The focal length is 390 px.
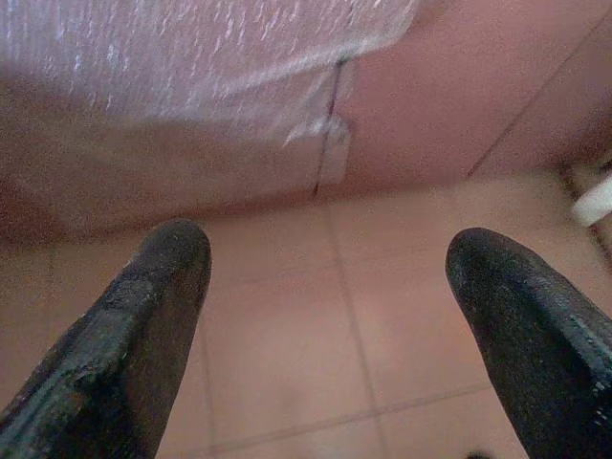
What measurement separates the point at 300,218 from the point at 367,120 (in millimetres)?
323

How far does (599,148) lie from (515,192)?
0.204m

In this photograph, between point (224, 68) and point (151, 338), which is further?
point (224, 68)

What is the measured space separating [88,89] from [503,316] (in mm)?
462

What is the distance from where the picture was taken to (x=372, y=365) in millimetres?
742

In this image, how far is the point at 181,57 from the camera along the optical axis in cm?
38.6

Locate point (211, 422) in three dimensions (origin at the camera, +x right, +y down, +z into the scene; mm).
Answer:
(-175, 345, 685)

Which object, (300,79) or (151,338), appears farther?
(300,79)

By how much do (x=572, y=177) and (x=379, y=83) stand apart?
2.214 feet

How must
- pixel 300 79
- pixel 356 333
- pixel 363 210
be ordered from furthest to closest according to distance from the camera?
1. pixel 363 210
2. pixel 356 333
3. pixel 300 79

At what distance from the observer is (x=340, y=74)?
467 mm

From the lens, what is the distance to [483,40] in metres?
0.477

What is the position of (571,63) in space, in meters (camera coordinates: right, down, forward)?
(0.390, -0.248, 0.564)

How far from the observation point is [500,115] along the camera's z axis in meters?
0.663

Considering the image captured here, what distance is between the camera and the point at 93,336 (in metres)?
0.058

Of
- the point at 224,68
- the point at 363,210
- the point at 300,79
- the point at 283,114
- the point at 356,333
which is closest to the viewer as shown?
the point at 224,68

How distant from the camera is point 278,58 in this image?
0.405 metres

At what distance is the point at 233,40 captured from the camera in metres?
0.375

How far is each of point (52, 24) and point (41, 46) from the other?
31 mm

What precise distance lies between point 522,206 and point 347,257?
1.410 ft

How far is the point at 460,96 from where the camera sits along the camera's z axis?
1.906 feet

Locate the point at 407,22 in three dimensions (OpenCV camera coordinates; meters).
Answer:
(0.099, -0.209, 0.381)

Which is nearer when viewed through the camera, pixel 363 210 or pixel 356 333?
pixel 356 333
